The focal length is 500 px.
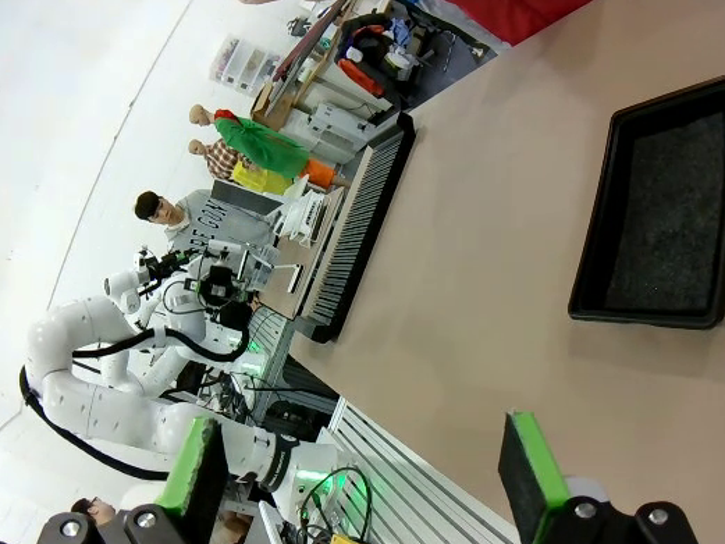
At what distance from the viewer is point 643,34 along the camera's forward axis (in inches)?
16.71

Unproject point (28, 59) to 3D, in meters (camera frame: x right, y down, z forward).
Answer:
(-3.662, -2.392, 4.301)

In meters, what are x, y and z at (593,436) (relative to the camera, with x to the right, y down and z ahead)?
(0.169, 0.118, 0.325)

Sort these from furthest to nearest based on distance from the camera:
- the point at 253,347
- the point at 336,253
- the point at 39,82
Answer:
the point at 39,82 > the point at 253,347 > the point at 336,253

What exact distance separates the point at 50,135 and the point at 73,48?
102.0cm

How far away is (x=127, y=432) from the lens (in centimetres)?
88.1

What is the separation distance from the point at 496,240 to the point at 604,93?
8.18 inches

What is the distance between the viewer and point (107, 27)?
4.571 metres

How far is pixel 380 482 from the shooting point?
868 millimetres

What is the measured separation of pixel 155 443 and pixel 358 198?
67.4cm

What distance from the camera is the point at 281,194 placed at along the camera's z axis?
4.848 m

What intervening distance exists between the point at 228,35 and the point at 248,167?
166.4 cm

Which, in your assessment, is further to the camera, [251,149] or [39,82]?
[39,82]

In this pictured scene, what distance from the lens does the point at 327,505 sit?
0.974 m

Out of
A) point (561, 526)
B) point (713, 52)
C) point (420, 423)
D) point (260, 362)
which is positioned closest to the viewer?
point (561, 526)

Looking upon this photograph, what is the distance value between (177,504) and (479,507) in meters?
0.616

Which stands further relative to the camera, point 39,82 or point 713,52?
point 39,82

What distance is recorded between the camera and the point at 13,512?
9.196 ft

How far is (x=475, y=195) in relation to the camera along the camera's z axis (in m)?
0.651

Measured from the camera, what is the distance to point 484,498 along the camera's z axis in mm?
402

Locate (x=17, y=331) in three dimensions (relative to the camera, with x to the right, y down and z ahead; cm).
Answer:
(-373.2, 62.7, 448.9)

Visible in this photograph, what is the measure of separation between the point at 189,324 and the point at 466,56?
132.59 inches

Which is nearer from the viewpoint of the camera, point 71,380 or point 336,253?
point 71,380
